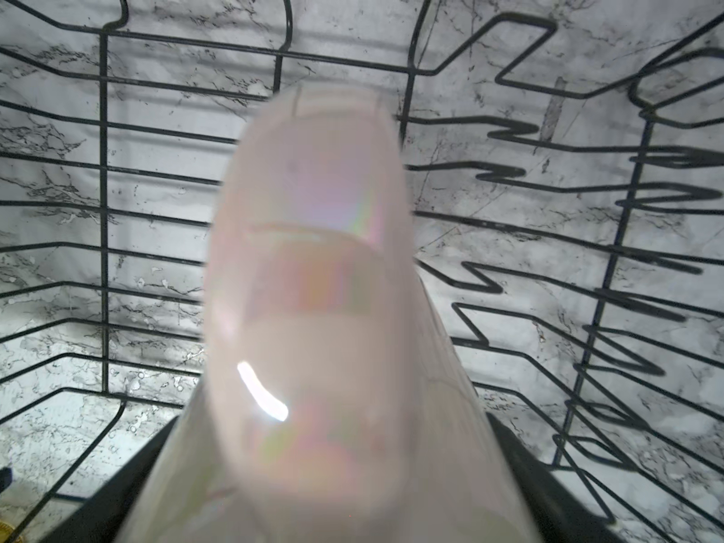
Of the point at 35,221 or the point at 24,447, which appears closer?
the point at 35,221

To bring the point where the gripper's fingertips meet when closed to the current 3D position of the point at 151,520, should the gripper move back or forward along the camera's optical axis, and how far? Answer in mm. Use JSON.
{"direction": "back", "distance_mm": 36}

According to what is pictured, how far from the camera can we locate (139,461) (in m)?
0.070

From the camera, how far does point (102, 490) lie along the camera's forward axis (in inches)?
2.40

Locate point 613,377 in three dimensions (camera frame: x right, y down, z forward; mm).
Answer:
(187, 74, 254)

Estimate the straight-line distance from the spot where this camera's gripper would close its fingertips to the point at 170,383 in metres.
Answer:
0.201

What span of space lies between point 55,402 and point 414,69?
0.369 meters

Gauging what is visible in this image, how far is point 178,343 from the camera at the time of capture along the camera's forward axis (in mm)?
226

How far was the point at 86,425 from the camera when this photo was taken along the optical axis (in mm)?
234

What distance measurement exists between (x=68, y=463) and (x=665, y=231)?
497mm

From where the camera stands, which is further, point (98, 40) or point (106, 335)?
point (106, 335)

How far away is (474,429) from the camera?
3.19 inches

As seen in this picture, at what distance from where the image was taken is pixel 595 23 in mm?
205

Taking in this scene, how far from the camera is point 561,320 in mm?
243

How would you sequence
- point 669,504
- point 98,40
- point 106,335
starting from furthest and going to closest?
1. point 669,504
2. point 106,335
3. point 98,40

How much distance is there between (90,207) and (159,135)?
0.240 ft

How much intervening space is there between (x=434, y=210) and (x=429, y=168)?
0.027m

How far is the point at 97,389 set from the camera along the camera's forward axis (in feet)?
0.749

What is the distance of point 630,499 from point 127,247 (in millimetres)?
439

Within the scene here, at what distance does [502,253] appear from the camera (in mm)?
229

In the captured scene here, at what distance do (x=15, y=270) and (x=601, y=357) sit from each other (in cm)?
45.2

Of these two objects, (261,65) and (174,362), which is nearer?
(261,65)

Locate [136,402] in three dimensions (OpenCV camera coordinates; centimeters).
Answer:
(-18.6, 10.1, 23.3)

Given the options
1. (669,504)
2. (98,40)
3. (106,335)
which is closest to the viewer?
(98,40)

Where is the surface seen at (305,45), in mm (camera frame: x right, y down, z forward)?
(-38, -141, 193)

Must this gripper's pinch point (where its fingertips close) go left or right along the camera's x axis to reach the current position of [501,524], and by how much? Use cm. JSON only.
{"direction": "right", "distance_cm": 3.8}

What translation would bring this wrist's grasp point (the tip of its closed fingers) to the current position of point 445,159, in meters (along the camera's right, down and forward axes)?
(0.068, -0.120, 0.118)
